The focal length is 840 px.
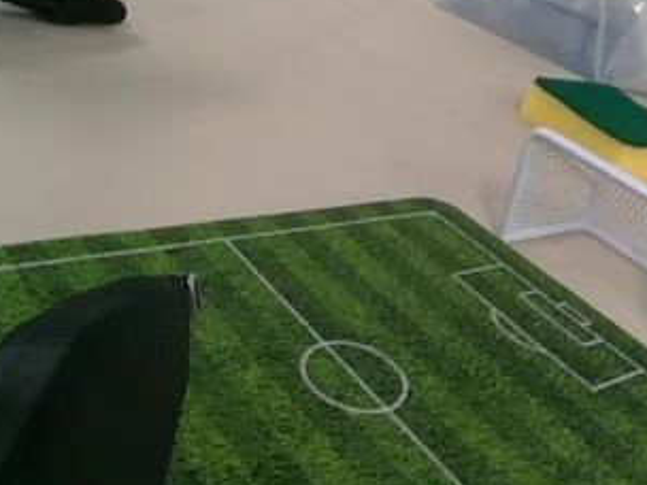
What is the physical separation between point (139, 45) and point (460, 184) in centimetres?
21.1

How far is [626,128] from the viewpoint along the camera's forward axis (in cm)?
47.5

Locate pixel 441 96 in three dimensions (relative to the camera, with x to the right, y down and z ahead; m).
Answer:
(0.077, -0.095, 0.540)

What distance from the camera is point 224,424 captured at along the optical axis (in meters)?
0.23

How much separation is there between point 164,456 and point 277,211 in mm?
259

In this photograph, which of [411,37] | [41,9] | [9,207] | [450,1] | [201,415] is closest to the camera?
[201,415]

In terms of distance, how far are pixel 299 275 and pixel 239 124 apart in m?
0.14

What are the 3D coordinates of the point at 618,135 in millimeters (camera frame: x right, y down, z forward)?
(168, -62, 460)

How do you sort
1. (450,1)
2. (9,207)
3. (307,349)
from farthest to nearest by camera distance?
(450,1) → (9,207) → (307,349)

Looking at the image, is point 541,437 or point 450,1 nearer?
point 541,437

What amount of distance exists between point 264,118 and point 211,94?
0.04m

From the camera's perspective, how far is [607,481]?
23.4 cm

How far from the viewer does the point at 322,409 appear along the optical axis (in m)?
0.24

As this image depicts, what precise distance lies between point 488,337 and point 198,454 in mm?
117

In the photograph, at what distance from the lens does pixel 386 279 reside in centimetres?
31.5

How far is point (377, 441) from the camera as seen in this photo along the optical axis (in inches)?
9.23

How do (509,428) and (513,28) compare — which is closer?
(509,428)

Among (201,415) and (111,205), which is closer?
(201,415)

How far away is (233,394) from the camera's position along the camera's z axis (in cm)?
24.2

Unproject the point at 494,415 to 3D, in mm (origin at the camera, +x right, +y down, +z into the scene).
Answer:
(52, 53, 253)

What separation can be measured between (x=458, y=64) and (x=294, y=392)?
1.386ft

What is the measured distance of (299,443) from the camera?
0.750 feet

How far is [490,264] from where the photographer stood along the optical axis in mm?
341
